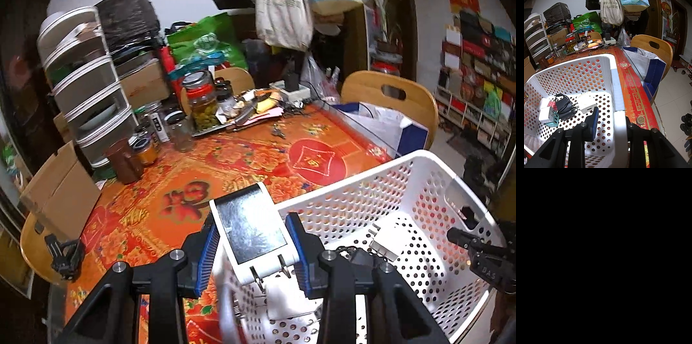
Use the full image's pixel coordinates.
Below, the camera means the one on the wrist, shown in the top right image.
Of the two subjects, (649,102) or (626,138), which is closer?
(626,138)

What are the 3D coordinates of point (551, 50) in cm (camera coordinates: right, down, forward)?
(-56.5, -34.8, 59.9)

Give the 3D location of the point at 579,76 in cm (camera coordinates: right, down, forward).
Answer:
(-7.9, -2.0, 20.9)

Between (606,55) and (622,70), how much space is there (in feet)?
0.60

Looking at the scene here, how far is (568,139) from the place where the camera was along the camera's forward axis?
0.203ft

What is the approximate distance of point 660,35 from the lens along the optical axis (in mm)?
1360

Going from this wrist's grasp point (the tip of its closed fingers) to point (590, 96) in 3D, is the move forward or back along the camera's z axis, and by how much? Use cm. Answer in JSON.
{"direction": "forward", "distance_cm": 6.5}

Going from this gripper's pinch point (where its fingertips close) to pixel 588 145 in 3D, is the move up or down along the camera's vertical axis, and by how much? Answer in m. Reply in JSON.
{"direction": "down", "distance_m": 0.092}

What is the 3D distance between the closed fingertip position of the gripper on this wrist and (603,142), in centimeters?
8.8

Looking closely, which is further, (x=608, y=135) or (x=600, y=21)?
(x=600, y=21)

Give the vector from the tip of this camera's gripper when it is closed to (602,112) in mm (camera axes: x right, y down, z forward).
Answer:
(-12, 30, 70)

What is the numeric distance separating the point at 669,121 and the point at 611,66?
114.3 cm

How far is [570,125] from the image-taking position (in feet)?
0.53

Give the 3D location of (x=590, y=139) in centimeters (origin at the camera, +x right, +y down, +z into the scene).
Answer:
(-1.7, 5.5, 6.4)

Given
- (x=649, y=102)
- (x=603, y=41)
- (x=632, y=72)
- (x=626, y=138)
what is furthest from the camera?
(x=603, y=41)

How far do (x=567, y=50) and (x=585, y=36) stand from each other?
0.742 ft

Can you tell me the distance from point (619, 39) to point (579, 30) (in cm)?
58.7

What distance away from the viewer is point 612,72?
4.76 inches

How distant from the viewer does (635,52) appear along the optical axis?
1.938 feet

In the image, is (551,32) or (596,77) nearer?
(596,77)

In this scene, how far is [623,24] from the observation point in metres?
0.67

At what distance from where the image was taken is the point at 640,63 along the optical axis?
0.46m

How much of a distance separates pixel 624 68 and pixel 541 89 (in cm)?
36.7

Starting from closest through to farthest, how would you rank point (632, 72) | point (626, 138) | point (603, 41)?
point (626, 138), point (632, 72), point (603, 41)

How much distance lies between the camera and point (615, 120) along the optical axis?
0.235ft

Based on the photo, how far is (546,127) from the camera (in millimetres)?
152

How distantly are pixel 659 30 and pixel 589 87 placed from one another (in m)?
2.08
